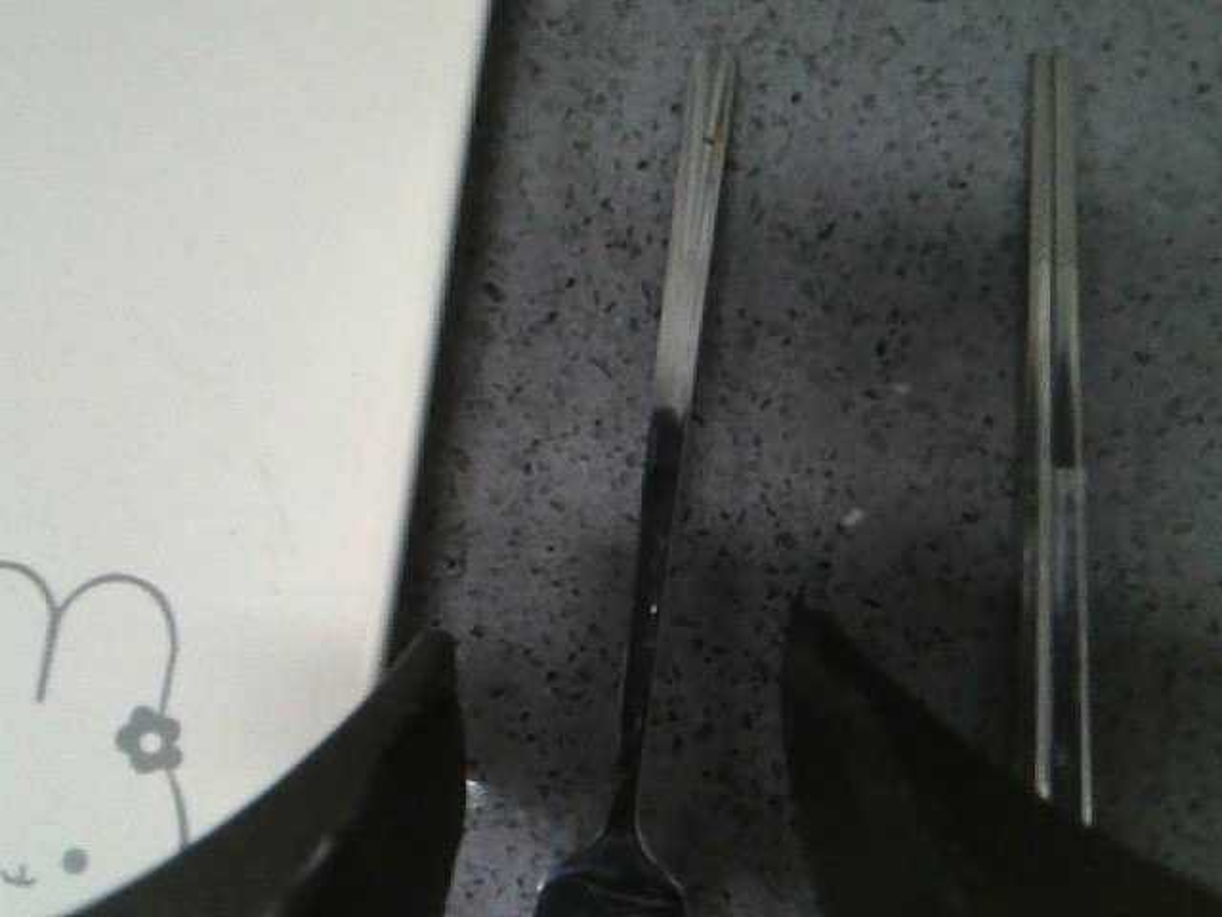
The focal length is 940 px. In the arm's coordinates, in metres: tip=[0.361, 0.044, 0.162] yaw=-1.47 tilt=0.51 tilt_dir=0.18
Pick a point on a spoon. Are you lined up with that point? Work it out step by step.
Spoon: pixel (608, 879)
Where the gripper would land: (640, 660)
Error right in the picture ~ -0.005 m
Error up in the picture ~ -0.032 m
Picture right, in the arm's axes = (cos(yaw), sin(yaw)) = (cos(-1.47), sin(-1.47)) = (0.101, -0.995)
Picture up, in the arm's axes = (-sin(yaw), cos(yaw)) = (0.995, 0.101)
Move = error right * picture right + error up * picture up = -0.005 * (0.101, -0.995) + (-0.032) * (0.995, 0.101) = (-0.032, 0.002) m
New position = tip + move = (0.361, 0.044) + (-0.032, 0.002) = (0.329, 0.046) m
Distance to move = sqrt((-0.032)**2 + 0.002**2) = 0.032 m
Lined up (within 0.02 m)? 0.032 >= 0.02, so no
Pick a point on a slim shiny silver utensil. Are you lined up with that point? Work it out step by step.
Slim shiny silver utensil: pixel (1054, 667)
Where the gripper would land: (640, 660)
Error right in the picture ~ 0.069 m
Error up in the picture ~ -0.003 m
Picture right, in the arm's axes = (cos(yaw), sin(yaw)) = (cos(-1.47), sin(-1.47)) = (0.101, -0.995)
Picture up, in the arm's axes = (-sin(yaw), cos(yaw)) = (0.995, 0.101)
Move = error right * picture right + error up * picture up = 0.069 * (0.101, -0.995) + (-0.003) * (0.995, 0.101) = (0.004, -0.069) m
New position = tip + move = (0.361, 0.044) + (0.004, -0.069) = (0.365, -0.025) m
Distance to move = sqrt(0.004**2 + (-0.069)**2) = 0.069 m
Lined up (within 0.02 m)? 0.069 >= 0.02, so no
